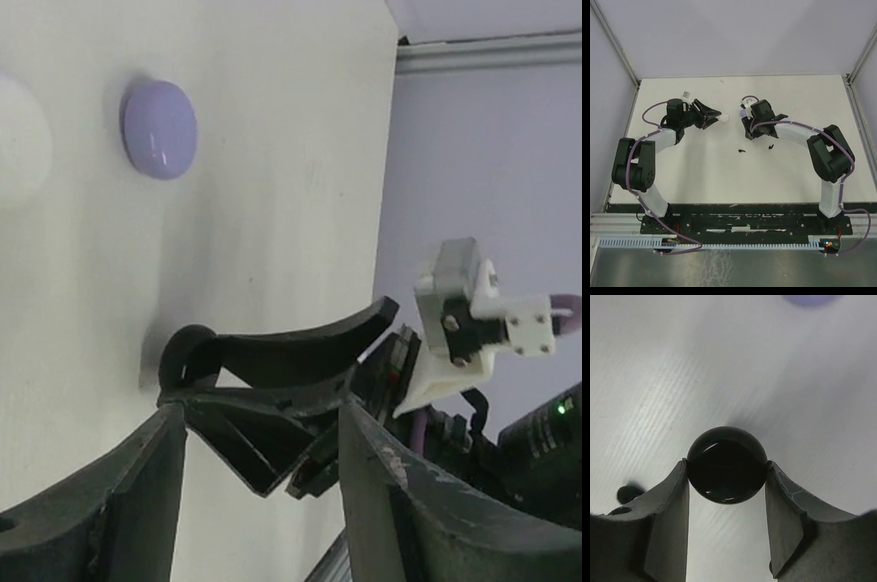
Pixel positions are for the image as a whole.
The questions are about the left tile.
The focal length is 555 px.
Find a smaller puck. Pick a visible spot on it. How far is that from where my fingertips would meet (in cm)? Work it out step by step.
Where the fingertips would meet: at (259, 410), depth ≈ 14.9 cm
Smaller puck: at (161, 127), depth ≈ 27.8 cm
Ahead = object depth - fingertip depth = 27.8 - 14.9 = 12.9 cm
Right of the fingertips ≈ -5.1 cm
Down from the fingertips ≈ -12.5 cm
Straight-line distance = sqrt(ahead^2 + right^2 + down^2) = sqrt(12.9^2 + (-5.1)^2 + (-12.5)^2) = 18.7 cm
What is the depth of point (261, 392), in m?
0.283
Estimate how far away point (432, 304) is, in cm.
22.4
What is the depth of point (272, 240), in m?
0.458
